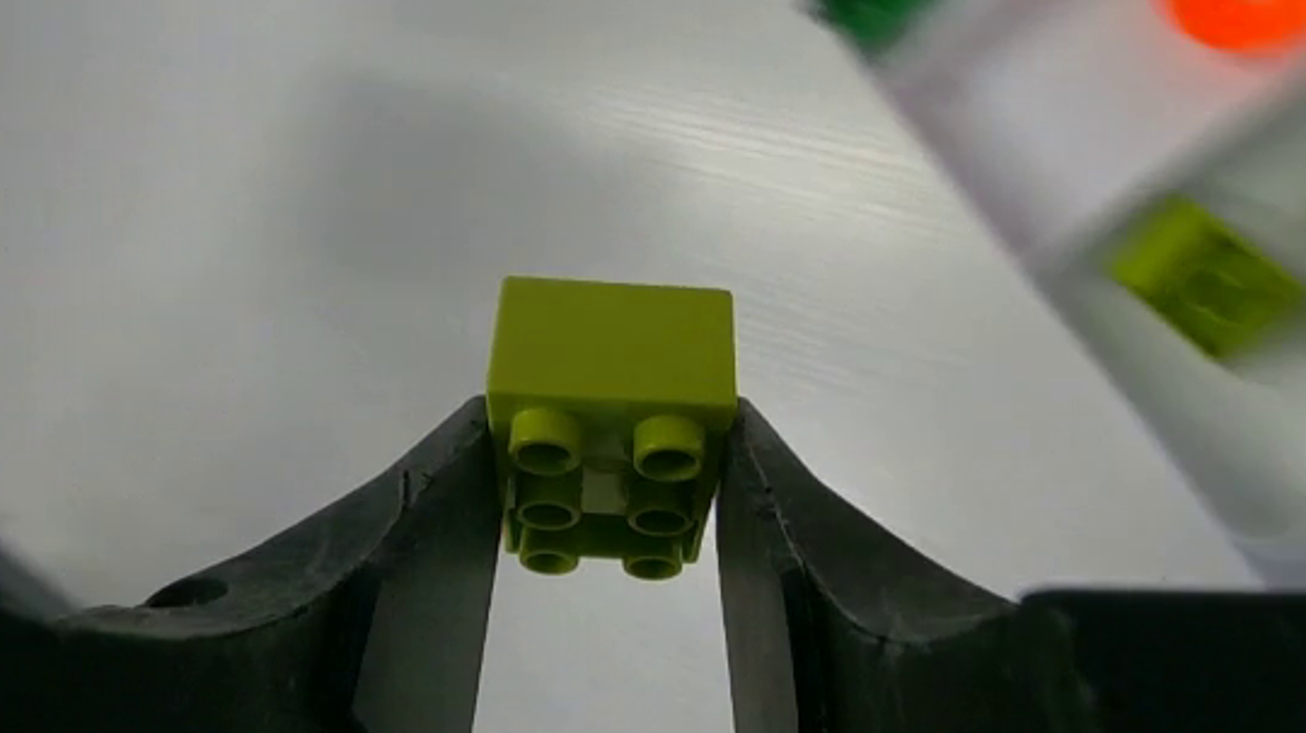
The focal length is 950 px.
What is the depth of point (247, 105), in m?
0.548
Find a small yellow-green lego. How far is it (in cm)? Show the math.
Pixel: (1208, 281)
Edges: (1138, 228), (1272, 332)
Apparent span = √((1272 - 1138)² + (332 - 228)²) = 170 px
Physical span ≈ 4.6 cm
Depth = focal length × physical span / apparent span = 950 × 4.6 / 170 = 25.7 cm
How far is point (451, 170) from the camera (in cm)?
46.4
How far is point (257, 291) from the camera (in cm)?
53.9
